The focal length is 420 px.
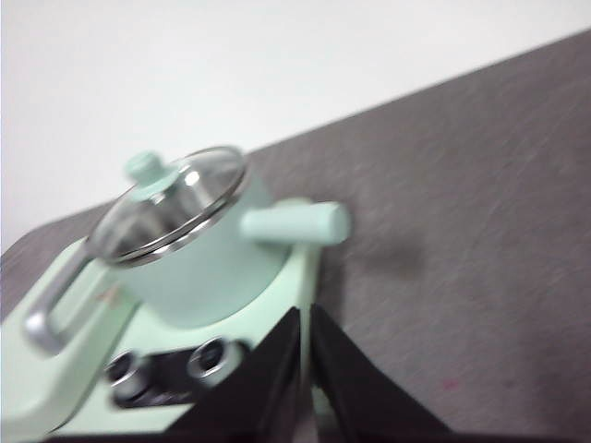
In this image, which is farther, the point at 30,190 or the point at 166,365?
the point at 30,190

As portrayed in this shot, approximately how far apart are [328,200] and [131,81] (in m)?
0.470

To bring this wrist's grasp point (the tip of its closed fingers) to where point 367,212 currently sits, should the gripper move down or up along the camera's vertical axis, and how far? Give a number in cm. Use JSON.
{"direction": "up", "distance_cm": 3.8}

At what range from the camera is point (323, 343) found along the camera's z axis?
96 millimetres

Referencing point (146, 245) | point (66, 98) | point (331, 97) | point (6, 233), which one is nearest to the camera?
point (146, 245)

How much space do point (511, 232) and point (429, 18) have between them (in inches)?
15.86

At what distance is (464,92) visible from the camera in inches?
23.85

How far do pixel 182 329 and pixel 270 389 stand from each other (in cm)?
30.7

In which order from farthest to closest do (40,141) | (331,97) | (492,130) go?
(40,141) > (331,97) > (492,130)

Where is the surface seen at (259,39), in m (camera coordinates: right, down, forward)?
(-0.072, -0.296, 0.681)

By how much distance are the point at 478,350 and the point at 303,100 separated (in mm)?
552

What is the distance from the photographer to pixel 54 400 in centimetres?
32.6

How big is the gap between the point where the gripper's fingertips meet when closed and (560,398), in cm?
21.1

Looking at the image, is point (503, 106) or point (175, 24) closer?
point (503, 106)

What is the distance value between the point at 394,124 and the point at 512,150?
20.6cm

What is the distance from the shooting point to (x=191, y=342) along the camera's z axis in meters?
0.345

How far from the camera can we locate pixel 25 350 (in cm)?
38.3

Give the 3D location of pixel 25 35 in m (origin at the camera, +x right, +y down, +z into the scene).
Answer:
(-0.489, -0.326, 0.732)

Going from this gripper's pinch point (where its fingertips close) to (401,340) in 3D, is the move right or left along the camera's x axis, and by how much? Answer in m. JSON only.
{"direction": "right", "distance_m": 0.076}

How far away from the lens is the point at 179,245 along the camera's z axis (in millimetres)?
308

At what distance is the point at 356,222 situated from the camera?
18.56 inches

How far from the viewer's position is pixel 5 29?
2.395 ft

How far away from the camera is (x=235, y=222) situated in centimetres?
32.6

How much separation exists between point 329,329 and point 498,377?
0.727 feet

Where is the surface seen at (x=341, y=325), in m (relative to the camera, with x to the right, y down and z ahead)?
(0.033, 0.092, 0.365)

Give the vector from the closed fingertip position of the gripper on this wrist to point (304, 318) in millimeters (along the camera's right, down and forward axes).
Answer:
(0, 49, 207)

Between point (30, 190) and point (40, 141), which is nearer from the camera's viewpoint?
point (40, 141)
